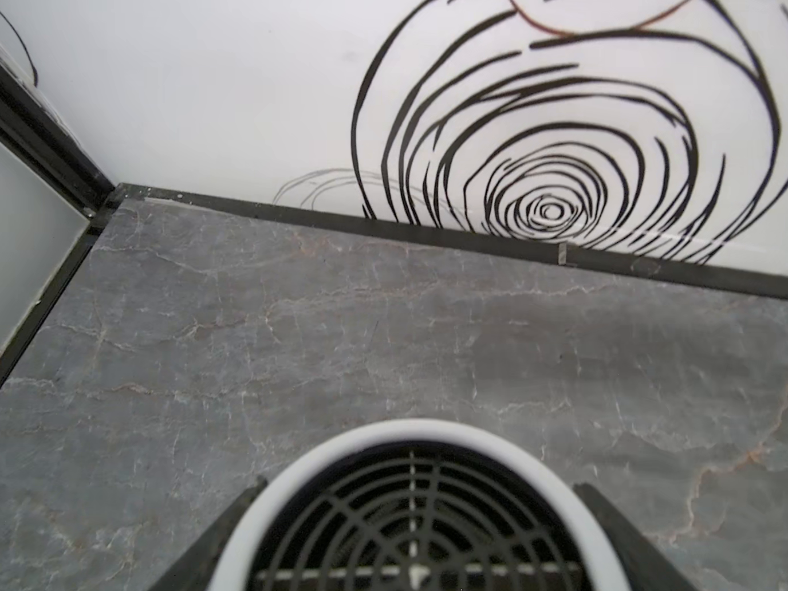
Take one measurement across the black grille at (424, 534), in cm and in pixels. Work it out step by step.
Physical size ≈ 5.4 cm
Opposite edges: (267, 534), (567, 534)
Apparent size = 567 - 267 = 300 px
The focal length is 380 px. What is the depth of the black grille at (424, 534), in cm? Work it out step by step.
Distance = focal length * physical size / apparent size = 380 * 5.4 / 300 = 6.8 cm
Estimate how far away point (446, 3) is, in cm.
20.8
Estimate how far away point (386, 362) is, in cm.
27.8
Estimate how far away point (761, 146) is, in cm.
24.6
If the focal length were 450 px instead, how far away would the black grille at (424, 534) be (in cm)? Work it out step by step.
Distance = focal length * physical size / apparent size = 450 * 5.4 / 300 = 8.1 cm
